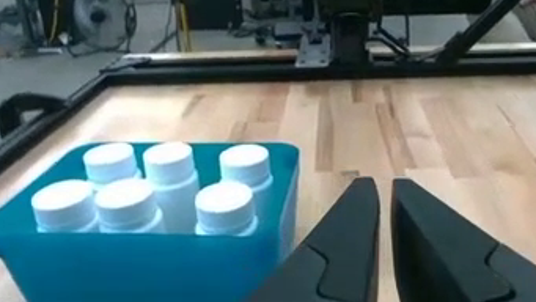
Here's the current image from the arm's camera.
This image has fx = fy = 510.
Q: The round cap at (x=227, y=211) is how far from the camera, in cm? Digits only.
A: 30.3
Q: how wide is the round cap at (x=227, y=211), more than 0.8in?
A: yep
